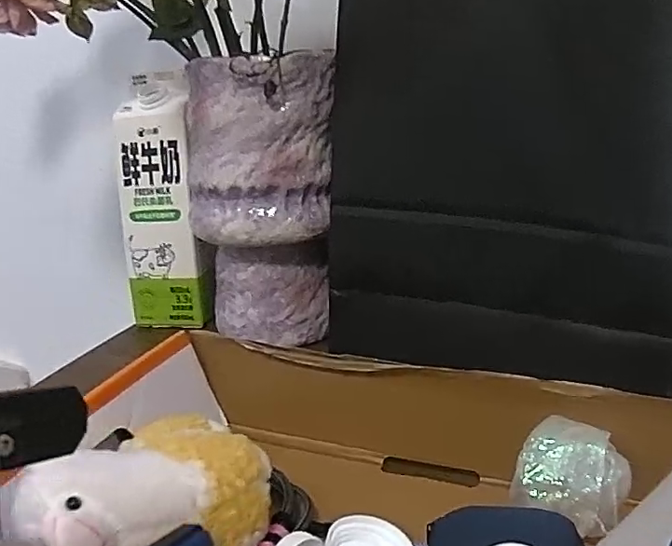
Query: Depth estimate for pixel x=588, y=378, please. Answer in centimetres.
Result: about 45.0cm
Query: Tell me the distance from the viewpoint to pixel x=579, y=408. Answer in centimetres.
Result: about 34.2cm
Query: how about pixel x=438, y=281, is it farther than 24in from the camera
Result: no
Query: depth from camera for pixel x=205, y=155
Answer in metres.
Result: about 0.534m
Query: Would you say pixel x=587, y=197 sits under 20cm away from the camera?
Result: no
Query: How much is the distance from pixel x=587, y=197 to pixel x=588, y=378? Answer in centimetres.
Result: about 12.6cm
